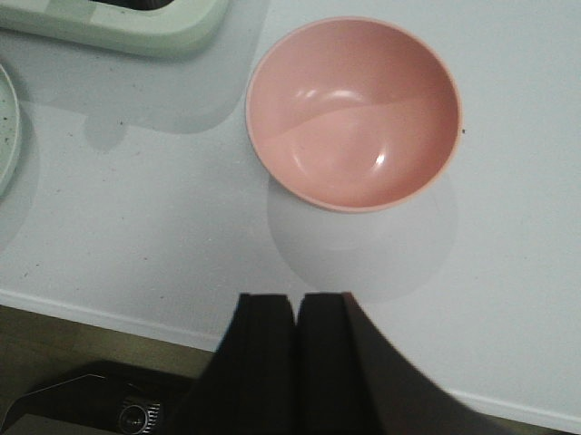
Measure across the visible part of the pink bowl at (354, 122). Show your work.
Actual size ≈ 12.8 cm
Edge pixels: (279, 40), (425, 186)
Apparent size = √((425 - 279)² + (186 - 40)²) = 206 px
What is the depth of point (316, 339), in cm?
9.1
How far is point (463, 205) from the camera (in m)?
0.314
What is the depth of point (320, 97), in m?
0.315
